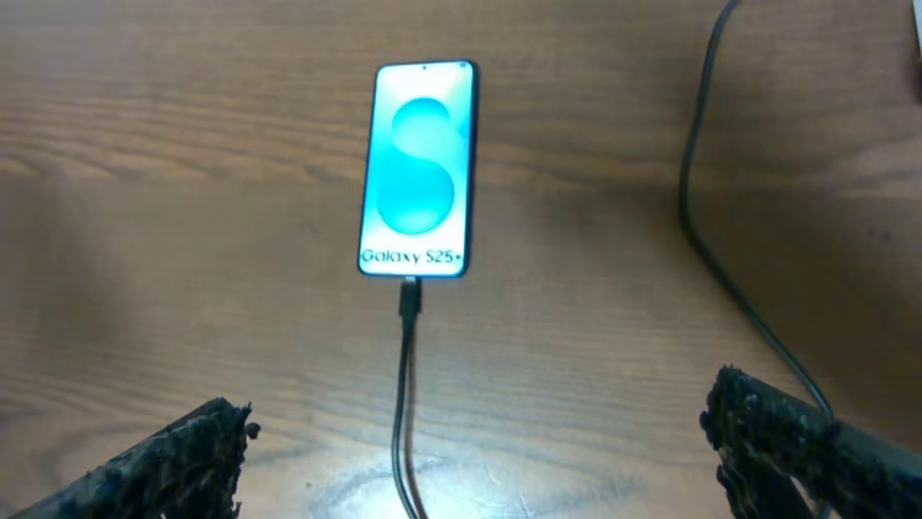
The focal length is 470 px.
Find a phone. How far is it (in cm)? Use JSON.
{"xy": [414, 235], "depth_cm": 31.7}
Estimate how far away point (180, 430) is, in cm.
7.8
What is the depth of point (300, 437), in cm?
30.8
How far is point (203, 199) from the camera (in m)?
0.358
